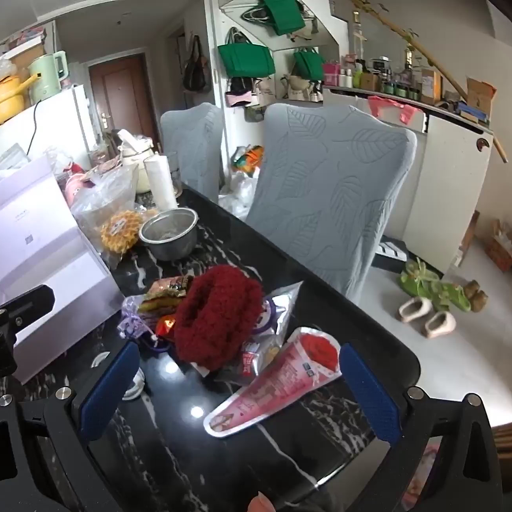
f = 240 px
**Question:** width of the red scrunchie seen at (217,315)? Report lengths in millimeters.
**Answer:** About 73 mm

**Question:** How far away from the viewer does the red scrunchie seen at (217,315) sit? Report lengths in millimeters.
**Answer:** About 199 mm

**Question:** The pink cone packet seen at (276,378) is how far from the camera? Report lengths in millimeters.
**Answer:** About 218 mm

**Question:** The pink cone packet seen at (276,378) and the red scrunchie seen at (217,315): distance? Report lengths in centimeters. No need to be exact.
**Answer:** About 9 cm

